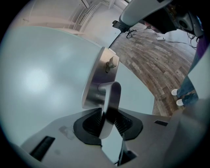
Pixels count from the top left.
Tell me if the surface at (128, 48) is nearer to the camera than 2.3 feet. No
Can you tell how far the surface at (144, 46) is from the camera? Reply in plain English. The camera is 3.4 feet from the surface at (144, 46).
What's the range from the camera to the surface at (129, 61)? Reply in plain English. Approximately 4.6 feet.
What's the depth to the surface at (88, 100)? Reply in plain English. Roughly 0.4 feet.
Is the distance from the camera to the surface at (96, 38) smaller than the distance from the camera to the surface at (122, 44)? No
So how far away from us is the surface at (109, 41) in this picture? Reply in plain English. Close to 10.3 feet.
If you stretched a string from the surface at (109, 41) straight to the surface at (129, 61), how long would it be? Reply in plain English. approx 10.4 feet
